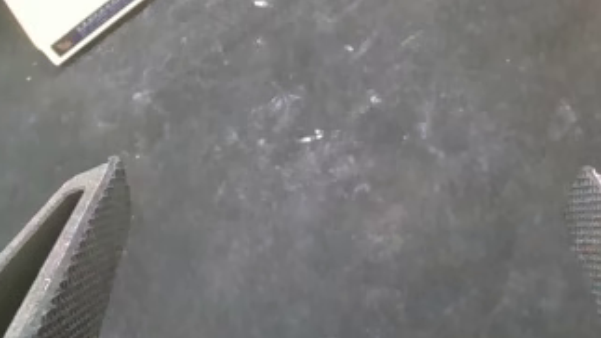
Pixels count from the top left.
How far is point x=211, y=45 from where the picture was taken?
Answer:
34.5 centimeters
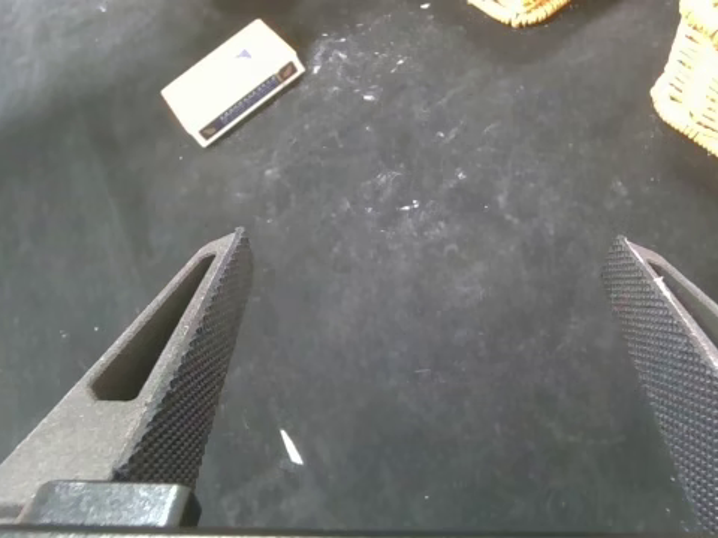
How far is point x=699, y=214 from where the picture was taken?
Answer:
23.6 centimeters
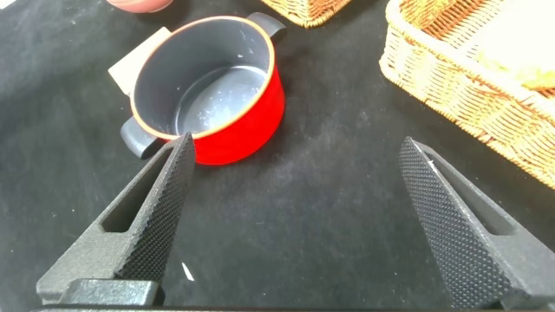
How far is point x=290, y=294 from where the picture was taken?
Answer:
22.7 centimeters
